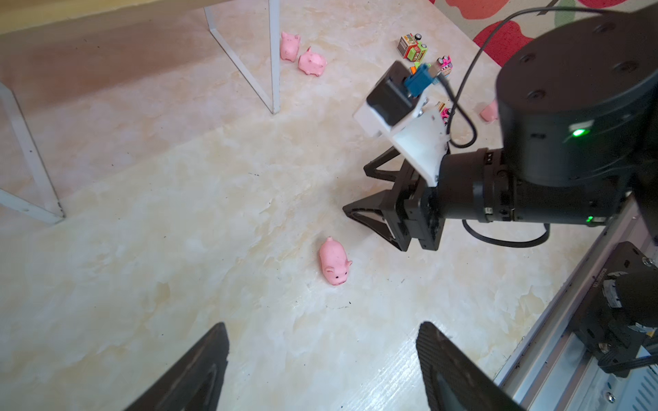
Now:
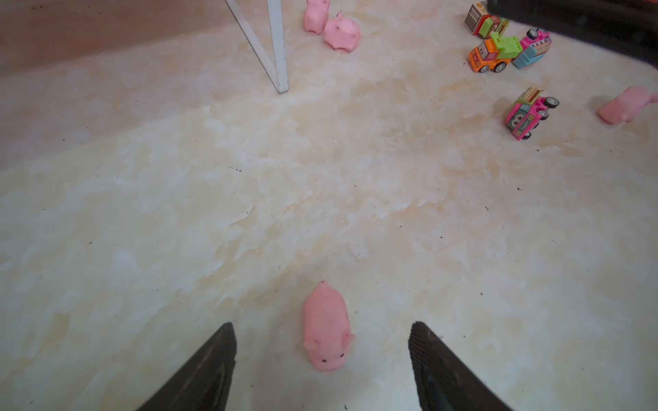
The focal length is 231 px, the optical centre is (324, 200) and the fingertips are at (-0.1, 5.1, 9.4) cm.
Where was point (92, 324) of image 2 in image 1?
[185, 286]
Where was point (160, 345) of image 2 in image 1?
[235, 290]
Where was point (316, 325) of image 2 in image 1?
[329, 259]
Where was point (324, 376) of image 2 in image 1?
[336, 289]
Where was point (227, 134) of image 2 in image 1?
[241, 149]
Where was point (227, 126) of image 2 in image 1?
[239, 143]
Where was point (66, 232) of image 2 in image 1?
[144, 232]
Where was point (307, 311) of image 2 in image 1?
[322, 254]
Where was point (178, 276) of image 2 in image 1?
[234, 249]
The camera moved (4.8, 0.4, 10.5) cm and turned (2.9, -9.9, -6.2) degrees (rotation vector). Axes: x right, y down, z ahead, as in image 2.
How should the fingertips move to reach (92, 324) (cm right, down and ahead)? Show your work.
In image 1: (185, 286)
Lens distortion: small
Corrected for the turn = (185, 286) rotated by (-2.9, 9.9, 6.2) degrees = (225, 279)
Disparity in x = 225 − 92 = 133 px
Pixels from centre = 225 − 324 = -99 px
Depth = (focal length × move right − pixels from centre × move ahead) ÷ disparity = (231 × 4.8 − (-99) × 10.5) ÷ 133 = (1108.8 − (-1039.5)) ÷ 133 = 2148.3 ÷ 133 = 16.2 cm
Right of the camera ≈ -16.3 cm
Down from the camera ≈ 8.2 cm
From the fingertips = (right, down, depth) − fingertips = (-16.3, 8.2, 16.2) − (-0.1, 5.1, 9.4) = (-16.2, 3.1, 6.8) cm
Is that point where the fingertips would close? no
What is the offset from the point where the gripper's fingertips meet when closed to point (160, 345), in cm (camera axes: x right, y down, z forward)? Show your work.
In image 1: (235, 290)
Lens distortion: small
Corrected for the turn = (235, 290) rotated by (-2.9, 9.9, 6.2) degrees = (268, 291)
Disparity in x = 268 − 160 = 108 px
Pixels from centre = 268 − 324 = -56 px
Depth = (focal length × move right − pixels from centre × move ahead) ÷ disparity = (231 × 4.8 − (-56) × 10.5) ÷ 108 = (1108.8 − (-588)) ÷ 108 = 1696.8 ÷ 108 = 15.7 cm
Right of the camera ≈ -11.1 cm
Down from the camera ≈ 9.3 cm
From the fingertips = (right, down, depth) − fingertips = (-11.1, 9.3, 15.7) − (-0.1, 5.1, 9.4) = (-11.0, 4.2, 6.3) cm
Is that point where the fingertips would close? no
